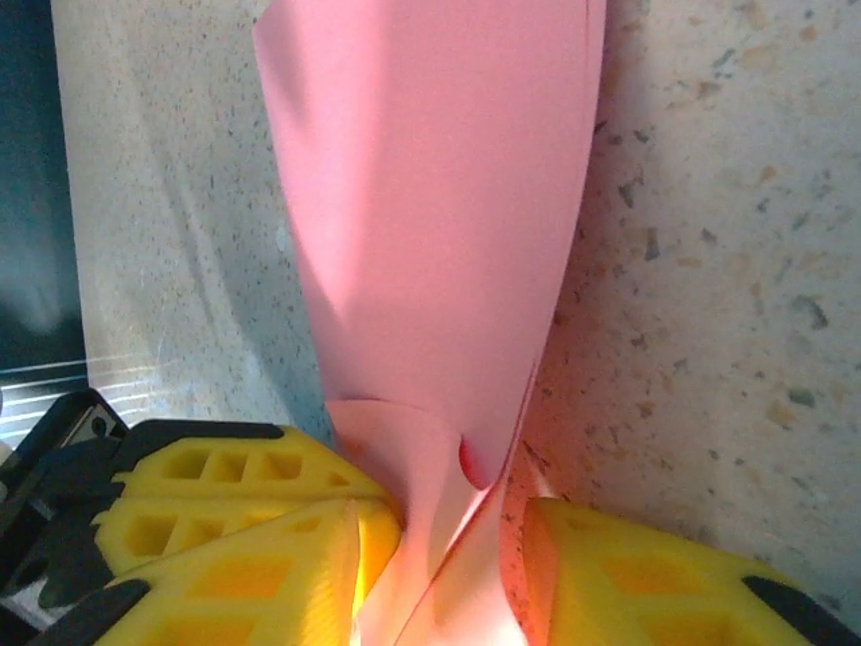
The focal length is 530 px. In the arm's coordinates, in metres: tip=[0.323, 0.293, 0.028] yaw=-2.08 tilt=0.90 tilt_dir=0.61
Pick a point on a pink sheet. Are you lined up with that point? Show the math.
Pink sheet: at (432, 121)
Where the gripper would land if lowered vertically: (504, 496)
Gap right in the picture ≈ -0.016 m
Gap up in the picture ≈ 0.075 m
Picture right, in the arm's axes = (cos(yaw), sin(yaw)) = (cos(-2.08), sin(-2.08)) = (-0.487, -0.873)
Picture up, in the arm's axes = (-sin(yaw), cos(yaw)) = (0.873, -0.487)
Move = gap right × picture right + gap up × picture up = -0.016 × (-0.487, -0.873) + 0.075 × (0.873, -0.487) = (0.073, -0.023) m
New position = tip + move = (0.323, 0.293) + (0.073, -0.023) = (0.396, 0.270) m
Distance to move = √(0.073² + (-0.023)²) = 0.077 m
Lined up (within 0.02 m)? 0.077 ≥ 0.02, so no
